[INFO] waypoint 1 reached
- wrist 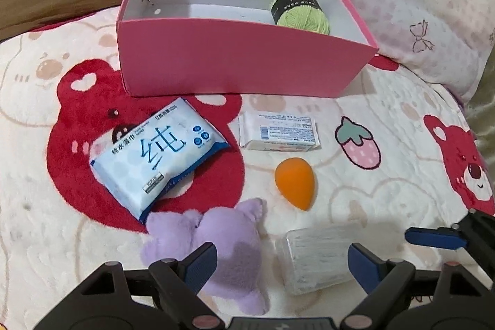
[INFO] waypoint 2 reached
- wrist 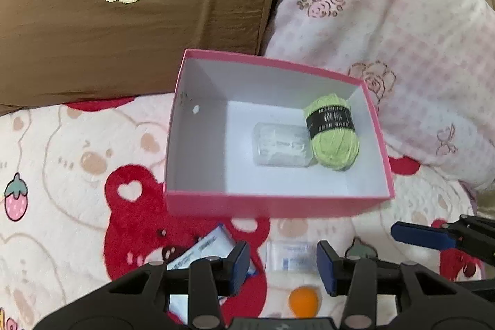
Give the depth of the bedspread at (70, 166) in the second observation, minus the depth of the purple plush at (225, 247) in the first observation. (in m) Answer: 0.101 metres
